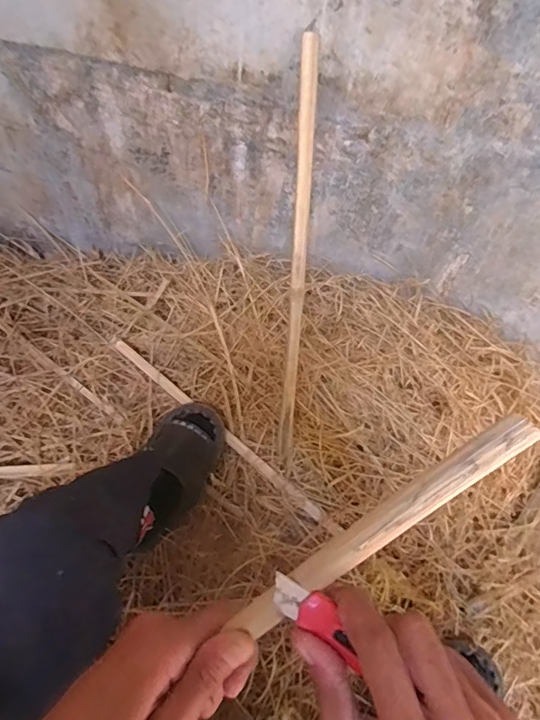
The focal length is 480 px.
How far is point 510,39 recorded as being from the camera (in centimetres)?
57.3

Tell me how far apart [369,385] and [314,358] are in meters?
0.11

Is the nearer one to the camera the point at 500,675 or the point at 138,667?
the point at 138,667

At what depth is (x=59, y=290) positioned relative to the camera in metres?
1.06

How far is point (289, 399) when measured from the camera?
33.50 inches

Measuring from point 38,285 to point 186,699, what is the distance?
3.221 feet

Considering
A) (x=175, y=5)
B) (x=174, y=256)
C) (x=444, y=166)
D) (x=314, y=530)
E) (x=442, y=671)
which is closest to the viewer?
(x=442, y=671)

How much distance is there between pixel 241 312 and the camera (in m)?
0.95

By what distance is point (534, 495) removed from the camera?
0.90 m

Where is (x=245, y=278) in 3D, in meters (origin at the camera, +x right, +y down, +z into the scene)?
(-0.048, -0.163, 0.958)

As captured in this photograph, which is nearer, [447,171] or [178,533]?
[447,171]

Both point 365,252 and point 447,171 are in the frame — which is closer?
point 447,171

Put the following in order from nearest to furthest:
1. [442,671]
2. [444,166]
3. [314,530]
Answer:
[442,671] < [444,166] < [314,530]

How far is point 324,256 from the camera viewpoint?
0.94 meters

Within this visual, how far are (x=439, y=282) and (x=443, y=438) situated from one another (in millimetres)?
289

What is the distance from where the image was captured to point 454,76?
624 millimetres

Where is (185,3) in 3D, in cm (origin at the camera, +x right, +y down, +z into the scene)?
(-11.4, -47.9, 64.5)

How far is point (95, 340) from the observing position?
1.03m

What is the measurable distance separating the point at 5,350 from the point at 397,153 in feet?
2.79

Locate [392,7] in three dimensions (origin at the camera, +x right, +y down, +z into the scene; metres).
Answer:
(0.149, -0.429, 0.586)

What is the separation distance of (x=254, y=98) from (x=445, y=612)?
88.1 centimetres

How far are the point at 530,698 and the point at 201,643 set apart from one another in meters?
0.76

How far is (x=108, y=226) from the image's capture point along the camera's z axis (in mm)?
1060
